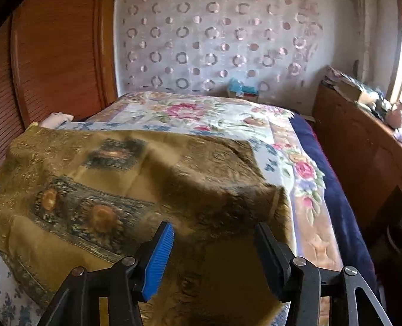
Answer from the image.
> What's the difference between how far the olive patterned cloth seen at x=132, y=186 is and how far point x=82, y=266 is from the camera? Measure in inches. No need to be exact. Return JSON.
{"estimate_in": 4}
> i need the depth for the bed seen at x=203, y=111
Measure in inches. No need to be exact. Return JSON.
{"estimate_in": 47}
> Give me the range from the camera to point x=269, y=37. Measure in inches. No need to be exact. Return JSON.
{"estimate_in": 59}
> Tell me the distance between the camera and point x=354, y=182. Measure in inches. No need to be exact. Return JSON.
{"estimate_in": 39}
> Now find how far the bed seen at x=203, y=111 is from the olive patterned cloth seen at x=132, y=186. Measure in inches. No need to be exact. Return JSON.
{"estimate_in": 41}
> Which object lies further away from the lens, point x=151, y=257 or point x=162, y=52? Return JSON.
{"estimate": "point x=162, y=52"}
> Which object lies further away from the lens, point x=281, y=75 or point x=344, y=130? Return JSON.
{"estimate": "point x=281, y=75"}
> Quick check: how far is point x=344, y=130 from point x=162, y=52? Measure in inches. No need to be exact. Return JSON.
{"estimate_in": 80}
